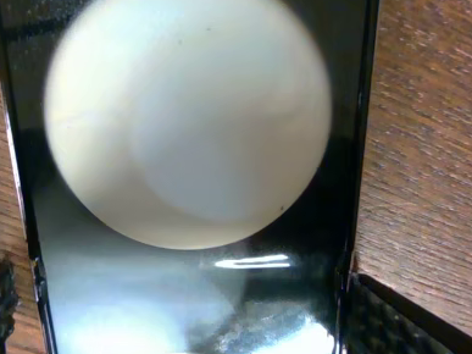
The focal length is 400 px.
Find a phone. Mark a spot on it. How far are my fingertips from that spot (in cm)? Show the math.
Where the fingertips would meet: at (181, 293), depth ≈ 9.5 cm
Phone: at (228, 307), depth ≈ 10.3 cm
Ahead = object depth - fingertip depth = 10.3 - 9.5 = 0.8 cm
Right of the fingertips ≈ 1.2 cm
Down from the fingertips ≈ 0.6 cm
Straight-line distance = √(ahead² + right² + down²) = √(0.8² + 1.2² + 0.6²) = 1.6 cm
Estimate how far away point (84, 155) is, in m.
0.090
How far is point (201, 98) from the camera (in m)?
0.086
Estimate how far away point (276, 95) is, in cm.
8.7
